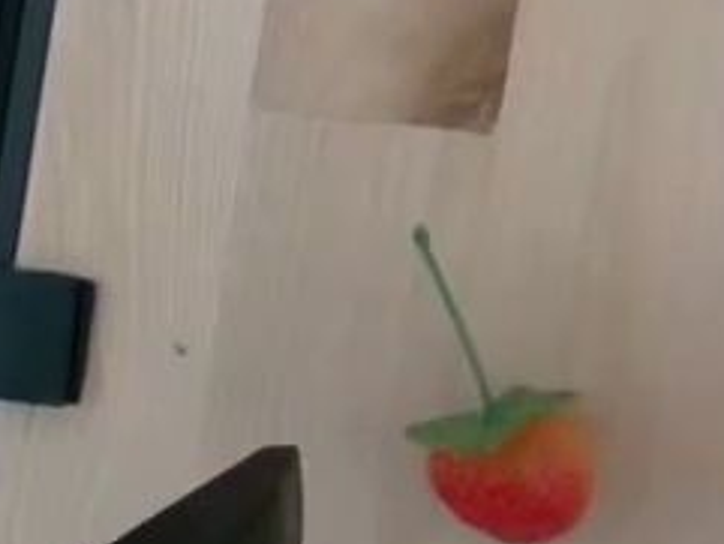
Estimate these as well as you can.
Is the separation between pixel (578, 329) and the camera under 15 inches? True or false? True.
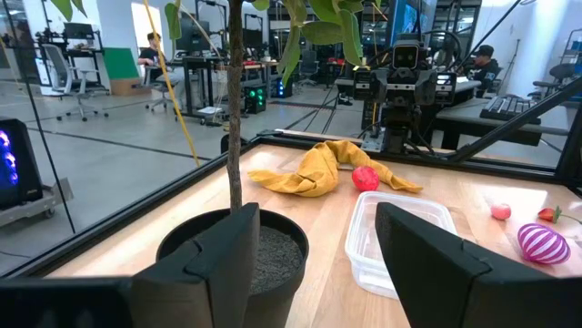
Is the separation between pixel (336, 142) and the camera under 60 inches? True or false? True.
